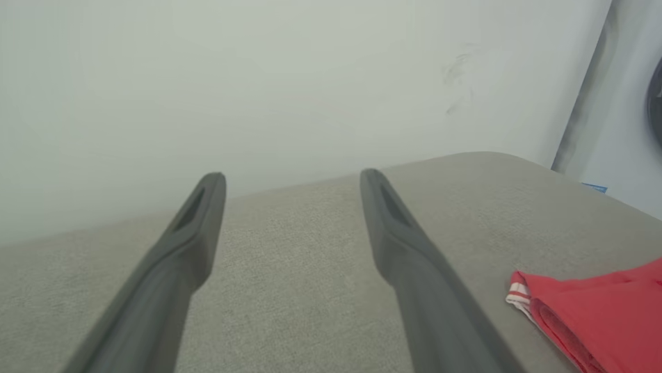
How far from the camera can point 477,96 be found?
32.57 inches

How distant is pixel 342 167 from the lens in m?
0.723

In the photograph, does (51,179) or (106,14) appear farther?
(51,179)

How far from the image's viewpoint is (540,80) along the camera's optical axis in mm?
920

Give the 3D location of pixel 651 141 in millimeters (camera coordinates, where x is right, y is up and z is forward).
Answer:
(904, 126, 969)

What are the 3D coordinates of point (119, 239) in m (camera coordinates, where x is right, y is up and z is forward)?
(-0.229, -0.057, 0.357)

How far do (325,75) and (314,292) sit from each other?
0.424m

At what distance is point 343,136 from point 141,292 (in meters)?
0.638

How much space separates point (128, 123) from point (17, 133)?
14.2cm

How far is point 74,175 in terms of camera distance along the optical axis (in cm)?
48.3

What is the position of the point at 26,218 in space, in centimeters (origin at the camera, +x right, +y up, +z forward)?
(-46.0, -5.0, 47.7)

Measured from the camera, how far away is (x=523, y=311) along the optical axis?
30.3 centimetres

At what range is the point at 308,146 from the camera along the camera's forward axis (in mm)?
659

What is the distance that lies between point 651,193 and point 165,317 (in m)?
1.375

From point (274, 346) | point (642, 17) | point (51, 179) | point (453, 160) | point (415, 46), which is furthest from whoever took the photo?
point (642, 17)

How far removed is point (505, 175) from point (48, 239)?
62.8 centimetres

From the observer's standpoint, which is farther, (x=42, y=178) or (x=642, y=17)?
(x=642, y=17)

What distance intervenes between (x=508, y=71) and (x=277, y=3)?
0.621m

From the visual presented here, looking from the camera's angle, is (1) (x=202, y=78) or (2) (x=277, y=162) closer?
(1) (x=202, y=78)

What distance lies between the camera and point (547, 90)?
0.957 metres

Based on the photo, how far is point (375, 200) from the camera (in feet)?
0.300

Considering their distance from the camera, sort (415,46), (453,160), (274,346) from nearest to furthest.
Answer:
1. (274,346)
2. (453,160)
3. (415,46)

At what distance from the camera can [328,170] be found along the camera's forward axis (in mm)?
708
